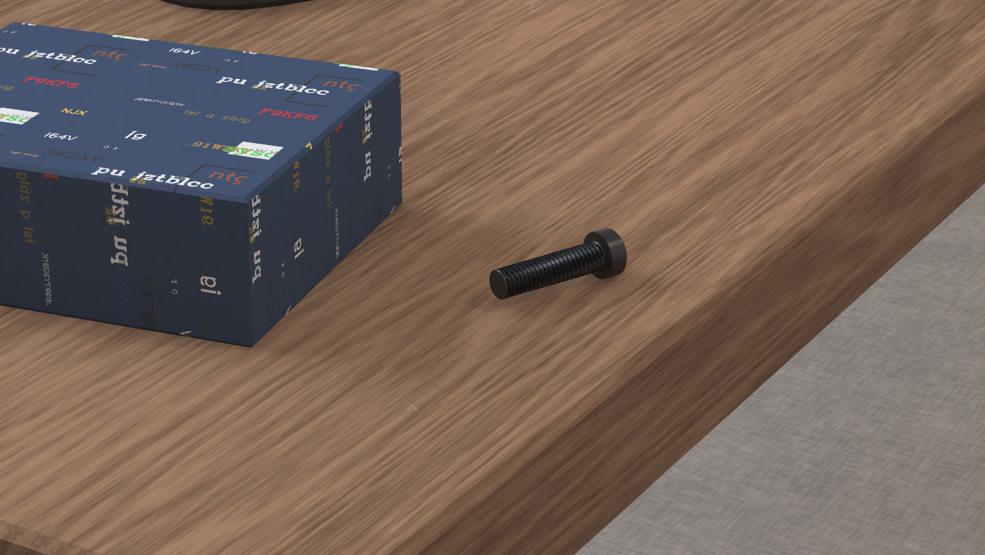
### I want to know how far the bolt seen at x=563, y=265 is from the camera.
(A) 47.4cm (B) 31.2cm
(A) 47.4cm

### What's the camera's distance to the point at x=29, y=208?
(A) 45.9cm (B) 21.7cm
(A) 45.9cm

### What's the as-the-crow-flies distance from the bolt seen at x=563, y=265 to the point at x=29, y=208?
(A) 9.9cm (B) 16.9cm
(A) 9.9cm

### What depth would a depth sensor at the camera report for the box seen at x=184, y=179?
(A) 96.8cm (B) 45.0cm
(B) 45.0cm

